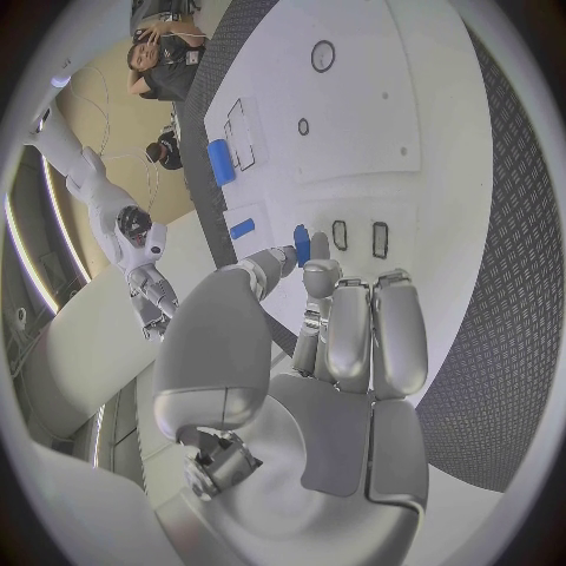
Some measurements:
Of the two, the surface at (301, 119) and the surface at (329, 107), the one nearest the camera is the surface at (329, 107).
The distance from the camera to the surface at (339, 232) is 14 centimeters.
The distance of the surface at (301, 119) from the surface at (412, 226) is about 11 centimeters.
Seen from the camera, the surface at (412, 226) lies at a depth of 9 centimeters.
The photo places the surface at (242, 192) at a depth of 24 centimeters.
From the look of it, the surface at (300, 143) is 12 centimeters from the camera.
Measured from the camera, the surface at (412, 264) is 10 centimeters away.
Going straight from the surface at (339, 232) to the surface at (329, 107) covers 8 centimeters.
